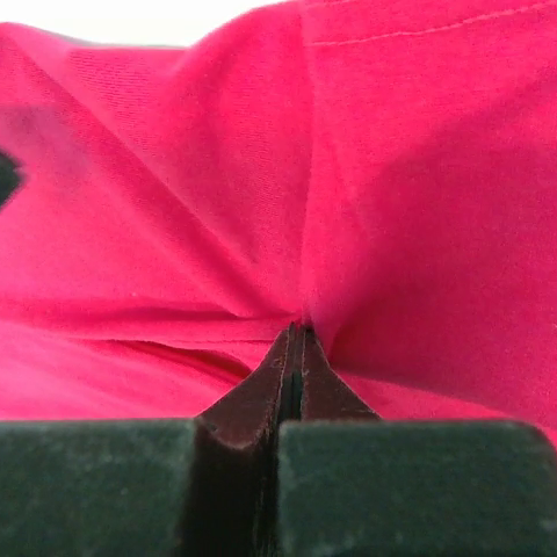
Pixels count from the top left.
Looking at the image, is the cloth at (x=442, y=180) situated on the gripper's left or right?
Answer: The cloth at (x=442, y=180)? right.
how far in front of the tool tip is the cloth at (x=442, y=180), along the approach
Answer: 0.5 centimetres ahead.
